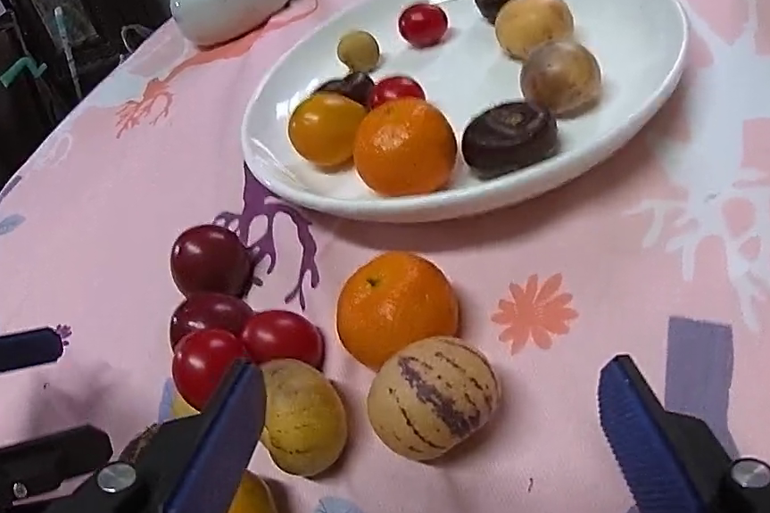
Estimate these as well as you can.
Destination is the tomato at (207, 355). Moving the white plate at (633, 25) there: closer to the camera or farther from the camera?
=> Closer.
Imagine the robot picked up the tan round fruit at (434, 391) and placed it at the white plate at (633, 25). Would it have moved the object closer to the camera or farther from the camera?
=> Farther.
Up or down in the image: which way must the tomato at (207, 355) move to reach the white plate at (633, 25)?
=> Up.
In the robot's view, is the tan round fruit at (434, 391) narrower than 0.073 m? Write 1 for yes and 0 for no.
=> 1
